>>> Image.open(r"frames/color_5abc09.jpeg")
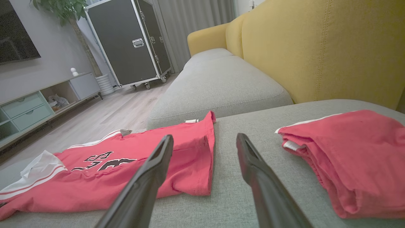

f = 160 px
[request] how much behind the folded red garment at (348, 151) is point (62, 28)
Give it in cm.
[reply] ~237.1 centimetres
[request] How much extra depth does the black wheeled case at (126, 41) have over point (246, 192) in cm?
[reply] ~207.6 centimetres
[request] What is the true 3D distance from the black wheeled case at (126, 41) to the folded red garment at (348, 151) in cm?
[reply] ~276.8 centimetres
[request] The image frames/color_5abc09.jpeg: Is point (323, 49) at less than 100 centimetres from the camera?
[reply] Yep
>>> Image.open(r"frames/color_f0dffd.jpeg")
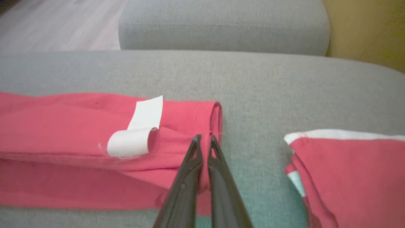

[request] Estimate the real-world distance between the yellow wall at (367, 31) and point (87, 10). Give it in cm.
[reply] ~161.8 centimetres
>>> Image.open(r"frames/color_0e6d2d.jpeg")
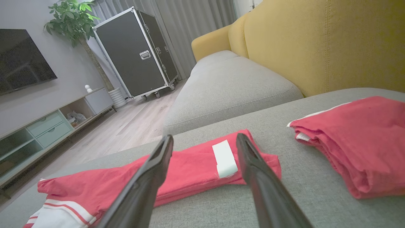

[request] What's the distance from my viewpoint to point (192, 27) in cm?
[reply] ~316.3 centimetres
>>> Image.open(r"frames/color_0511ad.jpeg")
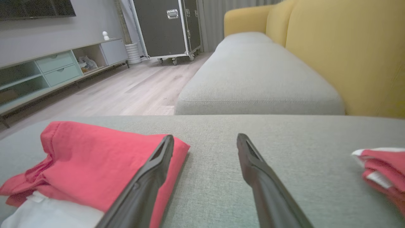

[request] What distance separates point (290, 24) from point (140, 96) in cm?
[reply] ~141.5 centimetres
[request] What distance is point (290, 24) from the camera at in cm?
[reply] ~113.5 centimetres
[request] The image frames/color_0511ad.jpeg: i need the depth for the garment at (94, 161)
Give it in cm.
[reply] ~19.1 centimetres
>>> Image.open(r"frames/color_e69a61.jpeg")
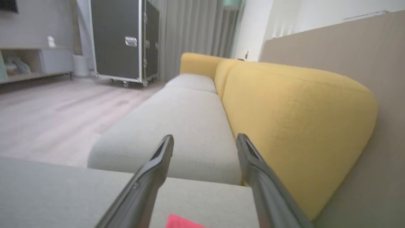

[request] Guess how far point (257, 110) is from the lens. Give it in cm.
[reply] ~58.0 centimetres
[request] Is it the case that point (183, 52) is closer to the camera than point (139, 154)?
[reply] Nope
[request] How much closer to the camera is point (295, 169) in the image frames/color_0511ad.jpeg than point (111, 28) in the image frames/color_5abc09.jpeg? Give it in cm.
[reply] 197.7 centimetres
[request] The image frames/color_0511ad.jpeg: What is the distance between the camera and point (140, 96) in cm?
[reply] ~154.4 centimetres
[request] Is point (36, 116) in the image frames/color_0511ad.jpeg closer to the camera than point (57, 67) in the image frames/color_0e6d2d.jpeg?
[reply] Yep
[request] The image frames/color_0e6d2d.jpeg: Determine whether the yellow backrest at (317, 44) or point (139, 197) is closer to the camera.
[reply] Point (139, 197)
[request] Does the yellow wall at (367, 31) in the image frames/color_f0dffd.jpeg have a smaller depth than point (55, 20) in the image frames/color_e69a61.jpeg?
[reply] Yep
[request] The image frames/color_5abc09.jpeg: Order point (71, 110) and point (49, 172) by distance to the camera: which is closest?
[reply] Point (49, 172)
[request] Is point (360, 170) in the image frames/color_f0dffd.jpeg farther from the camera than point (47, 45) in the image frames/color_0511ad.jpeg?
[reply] Nope
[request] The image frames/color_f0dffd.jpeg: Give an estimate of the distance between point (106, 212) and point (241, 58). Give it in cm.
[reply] ~26.8 centimetres
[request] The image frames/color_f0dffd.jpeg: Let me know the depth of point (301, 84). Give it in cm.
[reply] ~21.1 centimetres
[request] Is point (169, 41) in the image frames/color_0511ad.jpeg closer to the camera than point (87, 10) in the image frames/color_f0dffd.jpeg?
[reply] Nope
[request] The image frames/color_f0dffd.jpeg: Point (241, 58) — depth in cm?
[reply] ~25.2 centimetres
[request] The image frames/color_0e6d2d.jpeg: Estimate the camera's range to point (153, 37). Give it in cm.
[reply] ~250.1 centimetres
